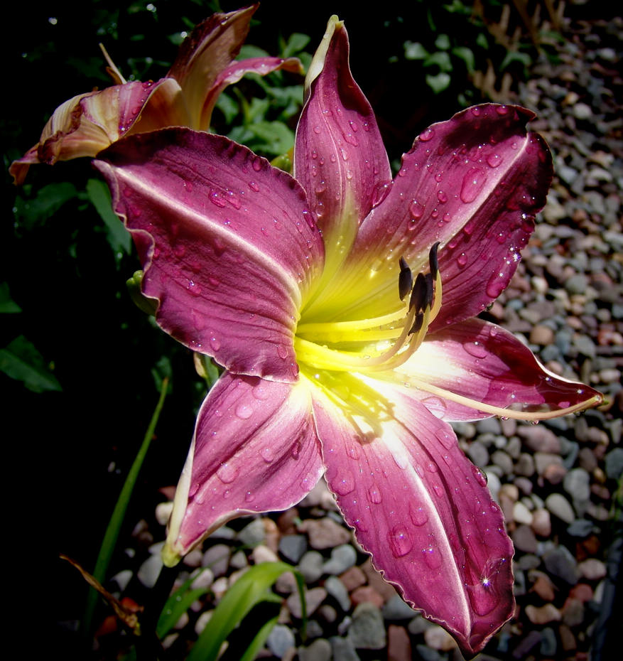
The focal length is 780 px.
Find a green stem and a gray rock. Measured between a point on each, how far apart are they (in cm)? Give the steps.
Green stem: at (121, 513), depth: about 20.8 cm
Gray rock: at (367, 627), depth: about 33.2 cm
Difference across the image: about 10.8 cm
Depth difference = 33.2 - 20.8 = 12.4 cm
Distance = sqrt(difference across the image^2 + depth difference^2) = sqrt(10.8^2 + 12.4^2) = 16.4 cm
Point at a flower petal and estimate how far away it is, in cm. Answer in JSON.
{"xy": [419, 509], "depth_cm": 15.6}
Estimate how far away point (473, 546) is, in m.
0.156
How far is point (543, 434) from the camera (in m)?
0.431
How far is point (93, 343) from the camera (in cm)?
26.6
